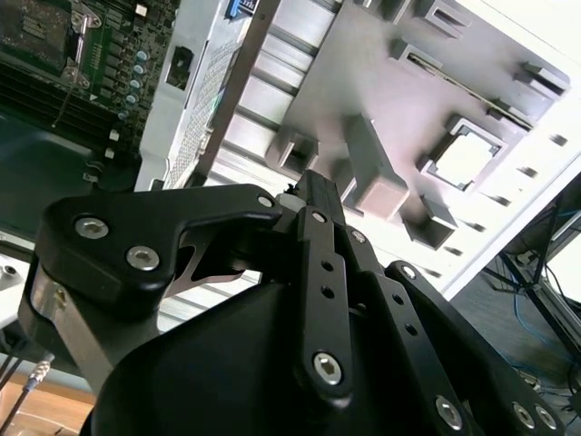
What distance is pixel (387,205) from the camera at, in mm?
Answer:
239 mm
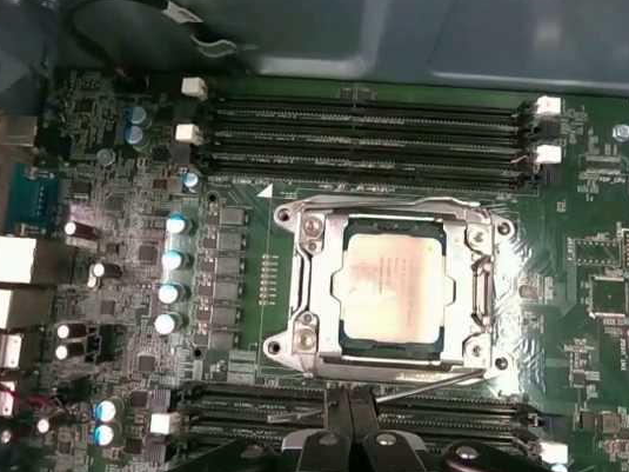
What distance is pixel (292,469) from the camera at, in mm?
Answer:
106 mm
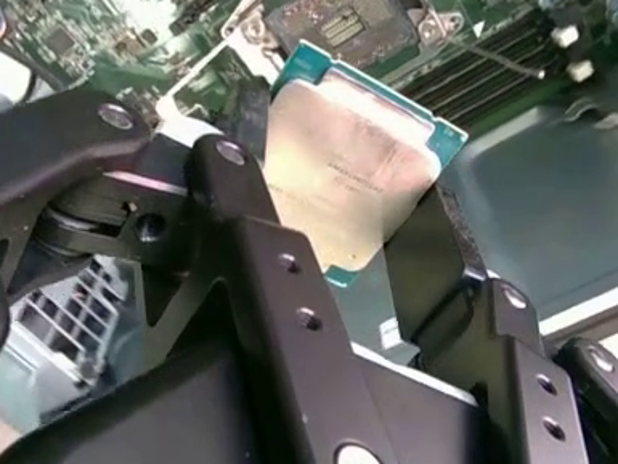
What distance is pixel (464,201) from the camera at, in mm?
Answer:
314 mm
